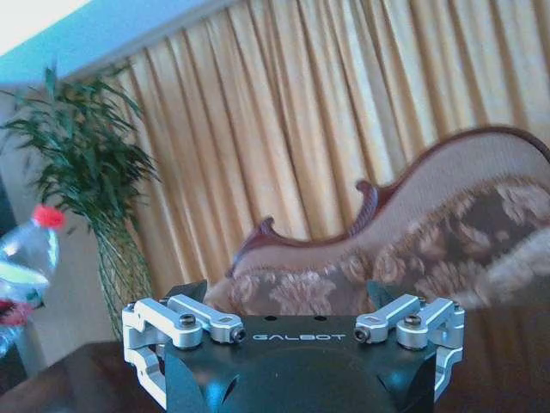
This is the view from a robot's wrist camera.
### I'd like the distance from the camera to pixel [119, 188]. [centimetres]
~205 centimeters

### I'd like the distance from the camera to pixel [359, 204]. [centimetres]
~224 centimeters

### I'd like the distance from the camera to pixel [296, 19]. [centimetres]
~219 centimeters

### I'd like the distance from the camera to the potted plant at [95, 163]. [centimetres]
~190 centimeters

